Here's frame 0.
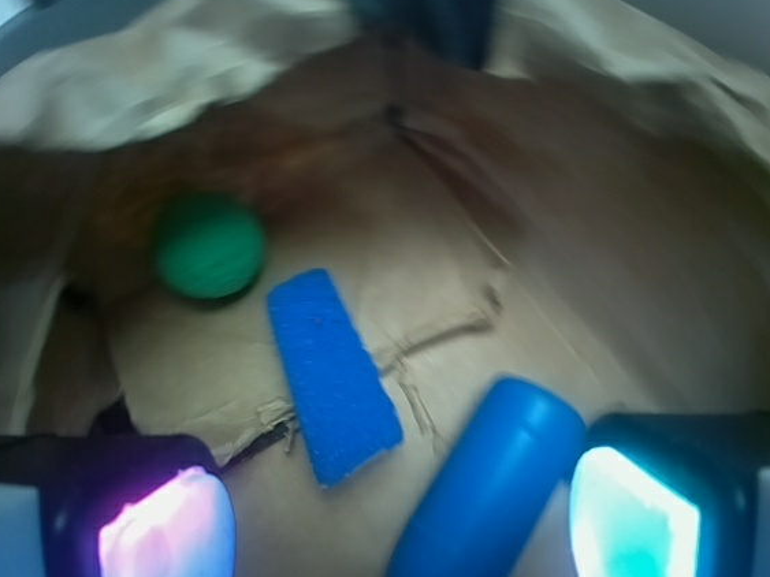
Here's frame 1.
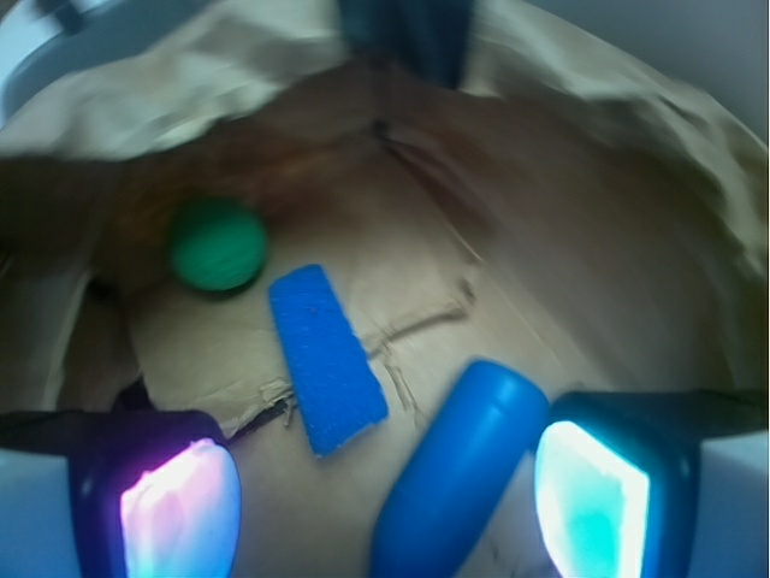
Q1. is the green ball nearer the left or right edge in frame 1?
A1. Left

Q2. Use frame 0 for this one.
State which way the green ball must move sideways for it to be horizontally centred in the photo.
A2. Right

